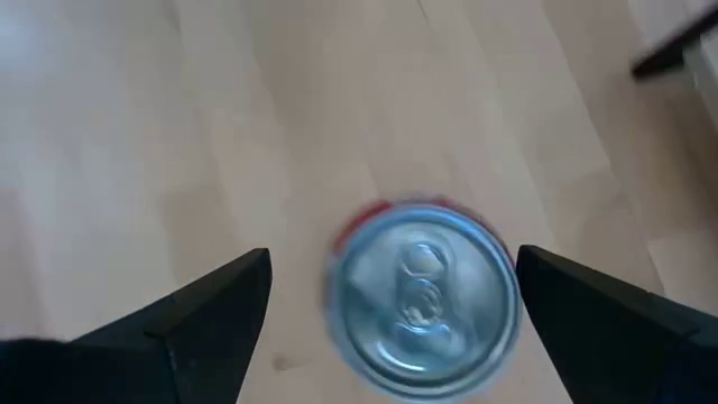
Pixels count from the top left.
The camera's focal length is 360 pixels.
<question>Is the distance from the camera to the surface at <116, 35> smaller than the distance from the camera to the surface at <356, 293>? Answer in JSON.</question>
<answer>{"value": false}</answer>
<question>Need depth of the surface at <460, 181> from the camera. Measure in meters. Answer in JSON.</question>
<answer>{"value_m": 0.226}</answer>
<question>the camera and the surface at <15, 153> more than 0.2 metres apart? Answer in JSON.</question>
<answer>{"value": true}</answer>
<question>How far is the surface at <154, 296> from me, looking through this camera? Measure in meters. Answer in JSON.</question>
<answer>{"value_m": 0.234}</answer>
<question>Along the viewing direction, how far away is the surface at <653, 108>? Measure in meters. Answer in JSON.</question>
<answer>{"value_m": 0.221}</answer>
